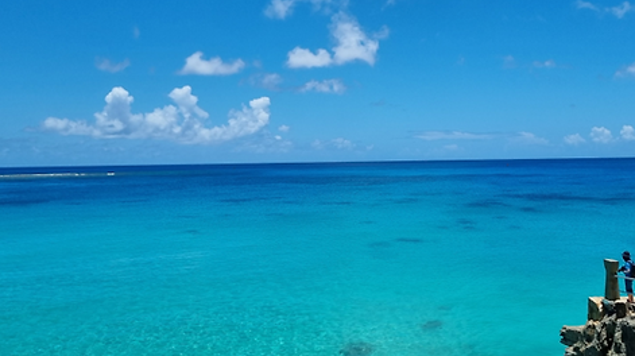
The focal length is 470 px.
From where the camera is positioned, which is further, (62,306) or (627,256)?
(62,306)

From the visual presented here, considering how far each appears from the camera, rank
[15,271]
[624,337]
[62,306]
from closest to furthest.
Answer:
[624,337] < [62,306] < [15,271]

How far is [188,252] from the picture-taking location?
2910cm

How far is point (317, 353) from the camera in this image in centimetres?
1417

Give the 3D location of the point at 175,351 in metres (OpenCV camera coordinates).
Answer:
(-4.16, 5.12, 14.65)

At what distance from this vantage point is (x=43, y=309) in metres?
19.0

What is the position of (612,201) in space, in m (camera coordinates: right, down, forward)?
(32.87, 2.61, 50.69)

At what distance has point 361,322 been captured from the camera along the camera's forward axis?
16.6 meters

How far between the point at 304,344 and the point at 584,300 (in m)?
11.1

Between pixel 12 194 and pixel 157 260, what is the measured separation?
62.5 m

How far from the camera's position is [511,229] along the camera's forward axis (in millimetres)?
34345

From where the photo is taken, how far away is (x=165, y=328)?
54.8 ft

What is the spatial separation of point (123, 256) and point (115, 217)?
1858 cm

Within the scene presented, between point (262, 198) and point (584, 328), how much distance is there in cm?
5538

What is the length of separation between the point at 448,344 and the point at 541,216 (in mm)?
30946

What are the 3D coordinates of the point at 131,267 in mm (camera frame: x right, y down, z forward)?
(-9607, 4622, 25657)

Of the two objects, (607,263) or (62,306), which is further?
(62,306)

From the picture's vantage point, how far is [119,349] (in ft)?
49.1

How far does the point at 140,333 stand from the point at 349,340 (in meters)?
6.91

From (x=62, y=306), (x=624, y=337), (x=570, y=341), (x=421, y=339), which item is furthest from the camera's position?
(x=62, y=306)

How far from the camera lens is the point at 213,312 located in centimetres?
1825

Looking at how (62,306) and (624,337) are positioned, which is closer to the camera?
(624,337)

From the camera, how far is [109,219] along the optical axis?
4438 cm
